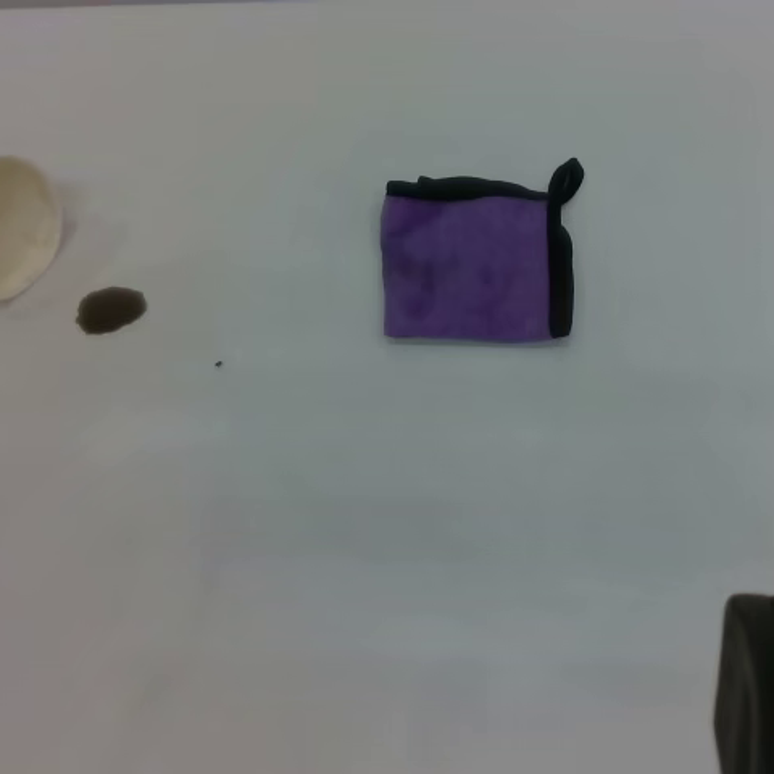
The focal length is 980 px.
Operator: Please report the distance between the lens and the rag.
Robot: It's roughly 60.3cm from the lens.
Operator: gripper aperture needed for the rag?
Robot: Around 11.8cm, I'd say.
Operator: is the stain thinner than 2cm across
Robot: no
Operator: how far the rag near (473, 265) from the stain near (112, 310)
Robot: Around 22.3cm.
